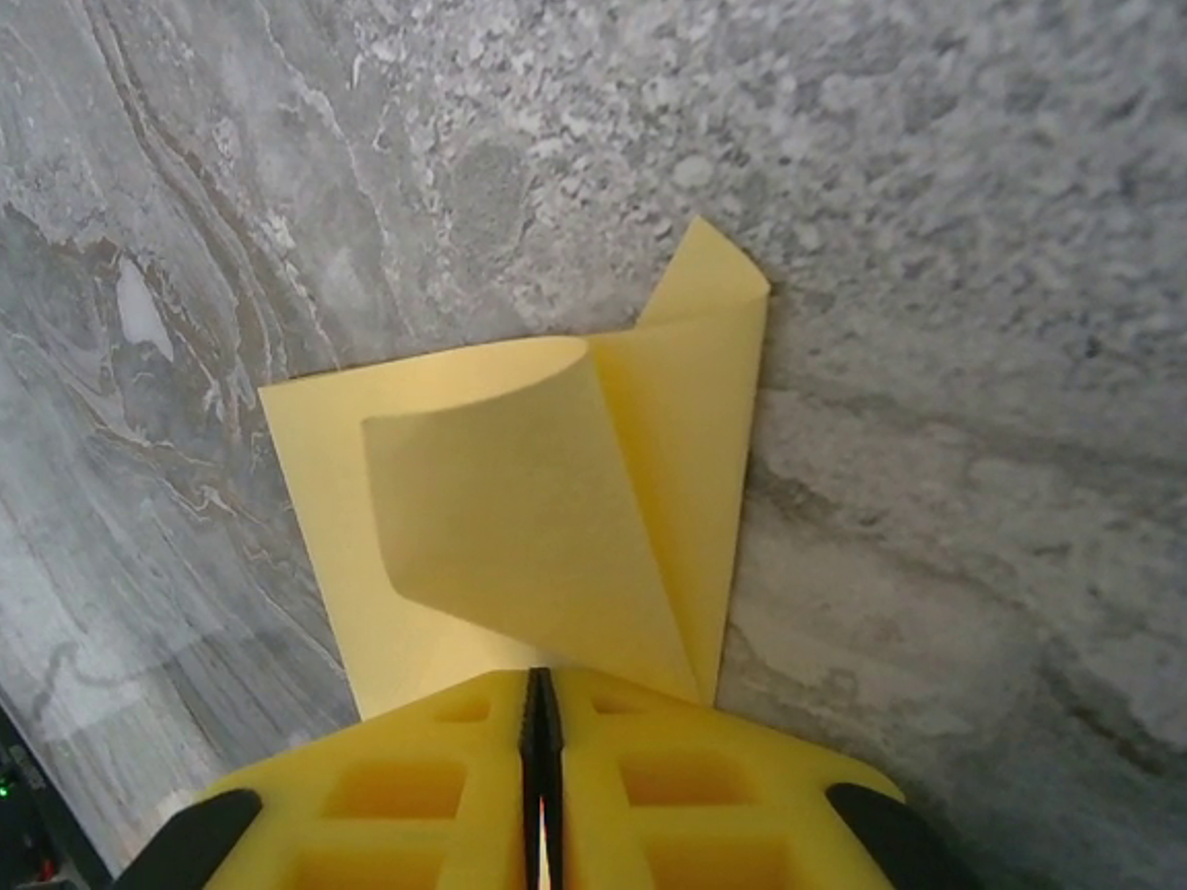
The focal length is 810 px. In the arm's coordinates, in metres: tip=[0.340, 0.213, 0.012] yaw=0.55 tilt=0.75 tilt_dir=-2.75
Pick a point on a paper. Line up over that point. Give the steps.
Paper: pixel (495, 499)
Going straight down, the gripper lands at: (558, 692)
Error right in the image ~ -0.006 m
Error up in the image ~ 0.025 m
Image right, in the arm's axes = (cos(yaw), sin(yaw)) = (cos(0.55), sin(0.55)) = (0.853, 0.523)
Image up, in the arm's axes = (-sin(yaw), cos(yaw)) = (-0.523, 0.853)
Move = error right * image right + error up * image up = -0.006 * (0.853, 0.523) + 0.025 * (-0.523, 0.853) = (-0.018, 0.018) m
Target = tip + move = (0.340, 0.213) + (-0.018, 0.018) = (0.322, 0.231) m
Length of the move = sqrt((-0.018)**2 + 0.018**2) = 0.025 m
Lined up before moving (within 0.02 m)? 0.025 >= 0.02, so no
